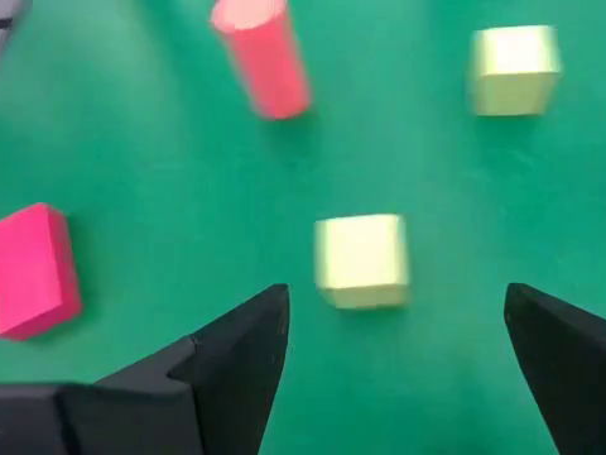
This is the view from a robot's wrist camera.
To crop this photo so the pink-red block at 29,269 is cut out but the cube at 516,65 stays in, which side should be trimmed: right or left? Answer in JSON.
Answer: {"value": "left"}
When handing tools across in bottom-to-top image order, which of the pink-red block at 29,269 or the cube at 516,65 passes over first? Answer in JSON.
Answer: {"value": "the pink-red block"}
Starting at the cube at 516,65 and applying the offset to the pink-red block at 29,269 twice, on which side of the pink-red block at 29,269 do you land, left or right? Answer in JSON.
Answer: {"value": "left"}
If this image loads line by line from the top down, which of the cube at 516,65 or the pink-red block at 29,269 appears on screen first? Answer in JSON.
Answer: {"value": "the cube"}
